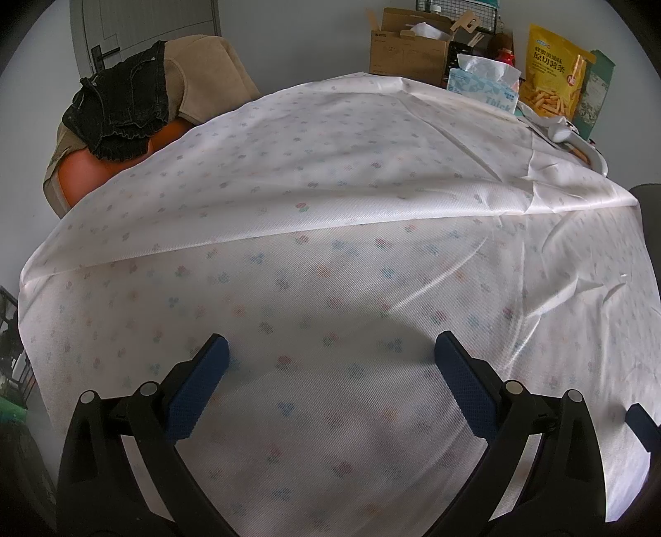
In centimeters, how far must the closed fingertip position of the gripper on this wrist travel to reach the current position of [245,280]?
5.5

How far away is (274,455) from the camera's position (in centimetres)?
8.5

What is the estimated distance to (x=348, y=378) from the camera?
106 mm

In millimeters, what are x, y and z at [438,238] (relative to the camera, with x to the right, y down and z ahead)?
(70, -17, 154)

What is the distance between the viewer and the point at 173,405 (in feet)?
0.197

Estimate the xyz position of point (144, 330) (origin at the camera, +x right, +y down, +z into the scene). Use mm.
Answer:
(-110, 39, 116)

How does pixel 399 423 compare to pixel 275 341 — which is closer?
pixel 399 423

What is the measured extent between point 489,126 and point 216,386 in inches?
17.21

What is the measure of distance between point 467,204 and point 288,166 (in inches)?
5.66

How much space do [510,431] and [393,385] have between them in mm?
63

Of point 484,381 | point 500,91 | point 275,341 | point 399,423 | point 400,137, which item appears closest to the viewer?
point 484,381

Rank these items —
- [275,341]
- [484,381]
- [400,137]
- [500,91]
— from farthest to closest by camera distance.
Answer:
[500,91]
[400,137]
[275,341]
[484,381]

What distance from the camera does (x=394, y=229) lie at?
158 millimetres

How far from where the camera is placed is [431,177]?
7.51 inches

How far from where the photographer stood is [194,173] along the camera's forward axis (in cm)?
20.1

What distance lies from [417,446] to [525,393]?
5.3 centimetres

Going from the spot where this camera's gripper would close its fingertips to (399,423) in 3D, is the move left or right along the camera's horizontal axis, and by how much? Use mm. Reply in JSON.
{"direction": "right", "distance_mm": 30}

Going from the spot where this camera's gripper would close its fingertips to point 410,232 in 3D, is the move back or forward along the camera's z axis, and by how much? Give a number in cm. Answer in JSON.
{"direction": "forward", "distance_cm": 2.6}

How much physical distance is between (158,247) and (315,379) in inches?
4.94

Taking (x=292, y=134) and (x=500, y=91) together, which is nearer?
(x=292, y=134)

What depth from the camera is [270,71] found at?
1031 mm

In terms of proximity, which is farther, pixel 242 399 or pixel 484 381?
pixel 242 399

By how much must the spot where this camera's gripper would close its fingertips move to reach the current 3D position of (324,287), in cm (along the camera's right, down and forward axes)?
(-0.4, -2.3, 0.4)

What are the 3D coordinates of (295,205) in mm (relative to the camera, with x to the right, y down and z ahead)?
(-21, -35, 147)

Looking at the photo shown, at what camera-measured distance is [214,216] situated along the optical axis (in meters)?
0.143

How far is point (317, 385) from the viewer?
0.105 metres

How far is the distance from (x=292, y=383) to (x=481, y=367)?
0.263ft
